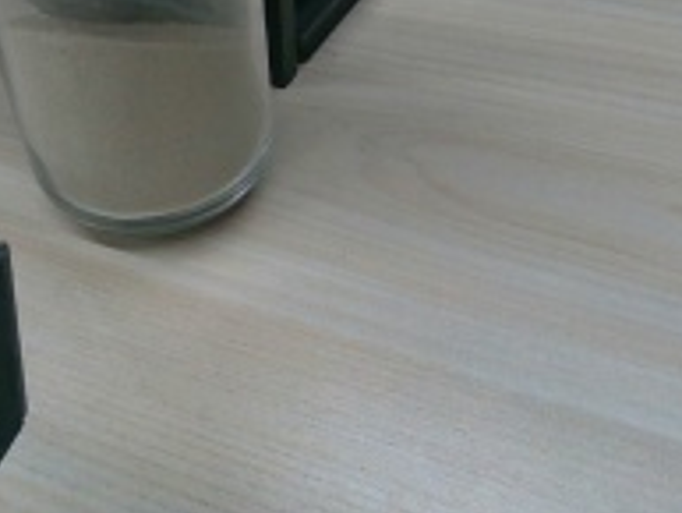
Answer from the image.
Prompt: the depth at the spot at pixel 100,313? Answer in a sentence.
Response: The spot at pixel 100,313 appears at a camera distance of 0.178 m.

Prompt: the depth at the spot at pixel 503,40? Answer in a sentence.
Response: The spot at pixel 503,40 appears at a camera distance of 0.274 m.

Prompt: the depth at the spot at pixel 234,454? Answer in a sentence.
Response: The spot at pixel 234,454 appears at a camera distance of 0.152 m.

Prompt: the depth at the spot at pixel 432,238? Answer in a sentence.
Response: The spot at pixel 432,238 appears at a camera distance of 0.198 m.

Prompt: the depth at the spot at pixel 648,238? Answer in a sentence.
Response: The spot at pixel 648,238 appears at a camera distance of 0.198 m.

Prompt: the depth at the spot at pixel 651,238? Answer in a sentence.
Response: The spot at pixel 651,238 appears at a camera distance of 0.198 m.

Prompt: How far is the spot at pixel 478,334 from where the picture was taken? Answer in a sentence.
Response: From where the picture was taken, the spot at pixel 478,334 is about 0.175 m away.

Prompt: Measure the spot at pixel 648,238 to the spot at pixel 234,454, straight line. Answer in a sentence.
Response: The 3D distance between the spot at pixel 648,238 and the spot at pixel 234,454 comes to 0.118 m.

